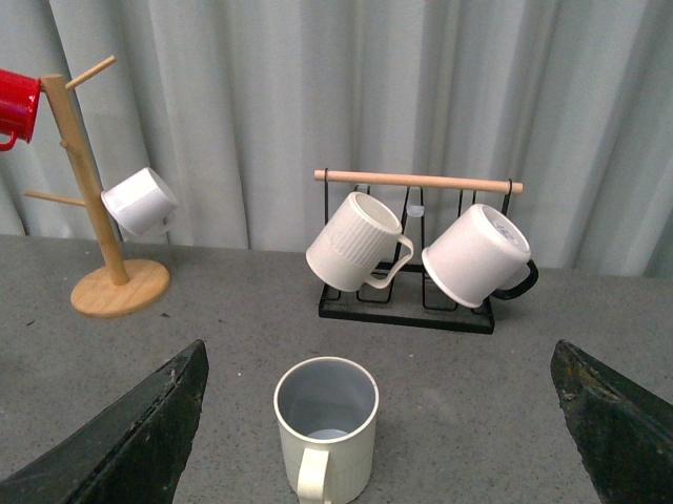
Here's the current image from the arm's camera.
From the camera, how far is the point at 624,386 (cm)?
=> 8.0
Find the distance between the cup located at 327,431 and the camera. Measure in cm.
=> 40.3
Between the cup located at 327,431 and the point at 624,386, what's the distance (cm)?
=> 35.9
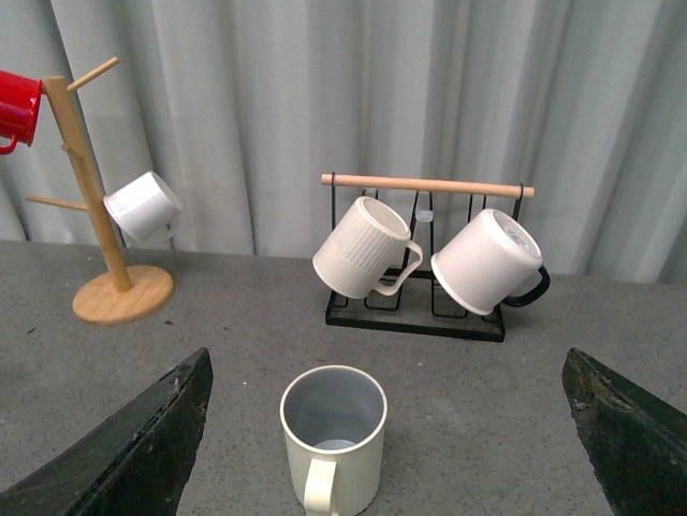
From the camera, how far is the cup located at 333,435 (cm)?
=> 40.2
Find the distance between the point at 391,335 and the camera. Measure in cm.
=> 53.5
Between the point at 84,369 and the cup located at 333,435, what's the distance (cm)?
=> 30.2
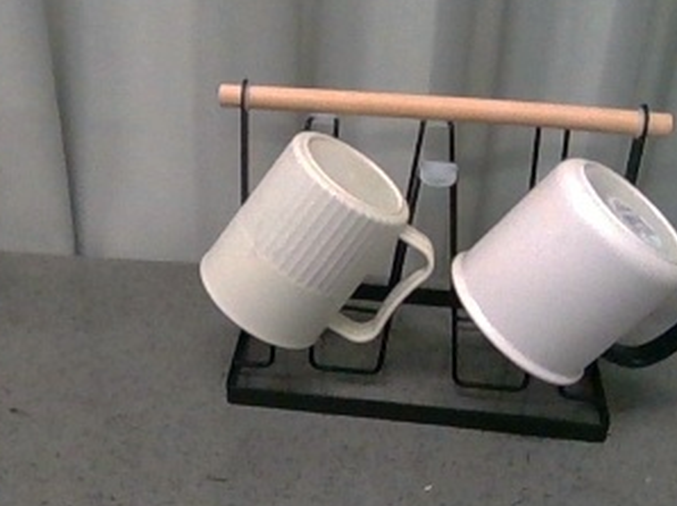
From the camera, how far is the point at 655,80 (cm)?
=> 65.2
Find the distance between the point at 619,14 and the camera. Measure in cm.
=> 59.3
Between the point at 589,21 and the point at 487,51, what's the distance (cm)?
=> 7.1
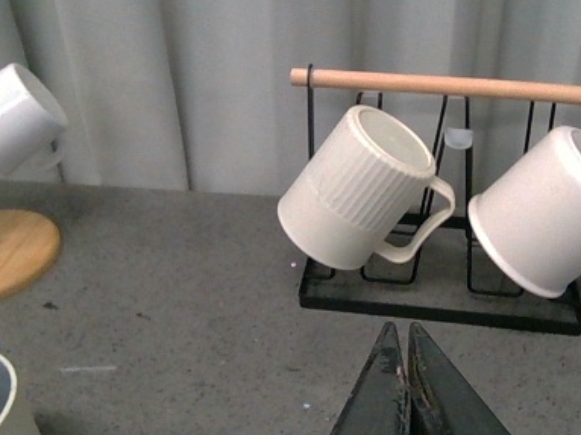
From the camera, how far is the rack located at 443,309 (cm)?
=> 46.6
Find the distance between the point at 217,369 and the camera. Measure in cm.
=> 44.6
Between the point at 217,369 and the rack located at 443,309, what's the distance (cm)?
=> 17.7
